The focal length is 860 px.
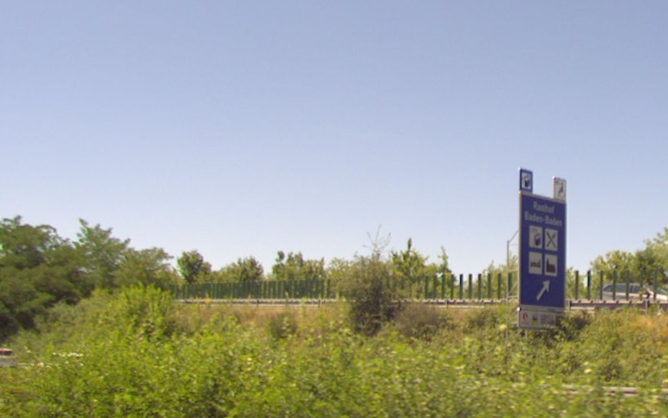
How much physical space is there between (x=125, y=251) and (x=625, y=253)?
161ft

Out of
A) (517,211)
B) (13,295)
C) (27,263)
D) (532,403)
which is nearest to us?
(532,403)

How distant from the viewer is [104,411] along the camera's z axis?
8615 millimetres

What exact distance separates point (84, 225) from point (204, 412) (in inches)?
2914

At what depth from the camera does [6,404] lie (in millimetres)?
10458

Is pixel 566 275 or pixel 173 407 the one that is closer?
pixel 173 407

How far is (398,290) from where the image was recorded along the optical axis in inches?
1719

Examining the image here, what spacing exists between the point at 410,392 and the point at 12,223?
78.3 m

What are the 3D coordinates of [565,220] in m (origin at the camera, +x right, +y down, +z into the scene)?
(9.31, 0.38, 34.06)

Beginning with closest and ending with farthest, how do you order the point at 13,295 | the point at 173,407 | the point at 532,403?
the point at 532,403 → the point at 173,407 → the point at 13,295

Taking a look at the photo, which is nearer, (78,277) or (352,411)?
(352,411)

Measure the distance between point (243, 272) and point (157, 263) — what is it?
7799 mm

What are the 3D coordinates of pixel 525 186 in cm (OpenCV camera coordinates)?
(737, -91, 3285)

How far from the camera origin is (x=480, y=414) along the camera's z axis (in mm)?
5272

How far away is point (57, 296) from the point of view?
74.3 meters

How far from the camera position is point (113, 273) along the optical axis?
258 feet

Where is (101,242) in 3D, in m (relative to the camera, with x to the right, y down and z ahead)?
(-19.78, 3.08, 79.44)

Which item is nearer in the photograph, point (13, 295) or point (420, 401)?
point (420, 401)

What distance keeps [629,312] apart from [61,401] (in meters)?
26.2

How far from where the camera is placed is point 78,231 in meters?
79.5

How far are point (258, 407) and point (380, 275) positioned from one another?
36.2 m

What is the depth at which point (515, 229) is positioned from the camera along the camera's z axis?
32.5 metres

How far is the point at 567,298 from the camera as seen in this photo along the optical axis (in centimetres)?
3385
